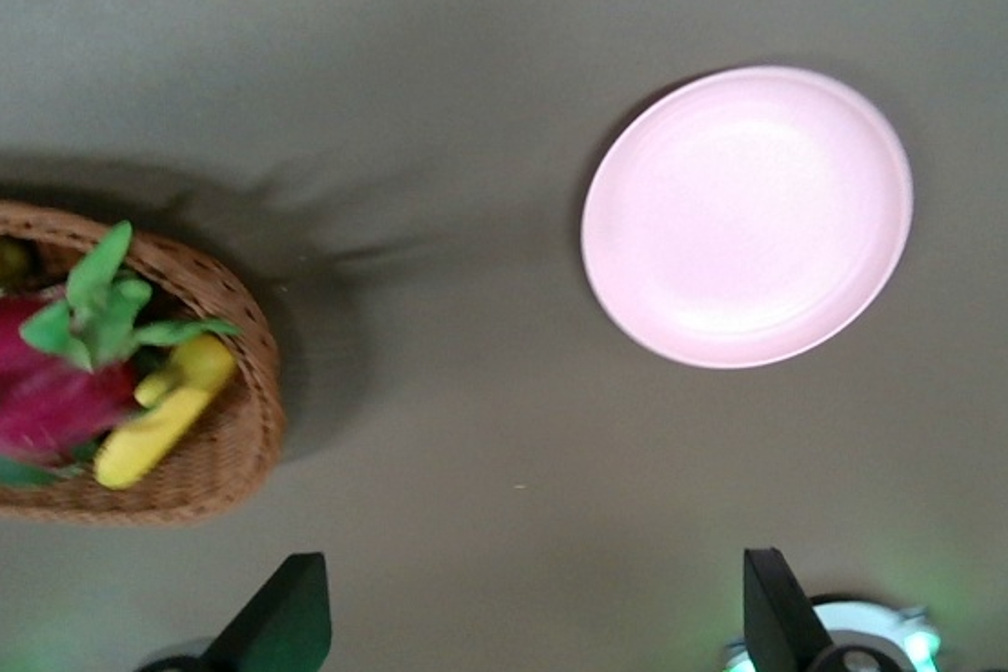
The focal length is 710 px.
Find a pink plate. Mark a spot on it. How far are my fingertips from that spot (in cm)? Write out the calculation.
Where the fingertips would meet: at (536, 561), depth: about 16.4 cm
Pink plate: at (746, 217), depth: about 44.0 cm
Ahead = object depth - fingertip depth = 44.0 - 16.4 = 27.6 cm
Right of the fingertips: about 11.3 cm
Down from the fingertips: about -11.4 cm
Total distance = sqrt(ahead^2 + right^2 + down^2) = sqrt(27.6^2 + 11.3^2 + (-11.4)^2) = 31.9 cm
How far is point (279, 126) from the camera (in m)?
0.423
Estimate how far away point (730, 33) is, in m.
0.395
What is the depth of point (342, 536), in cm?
59.8
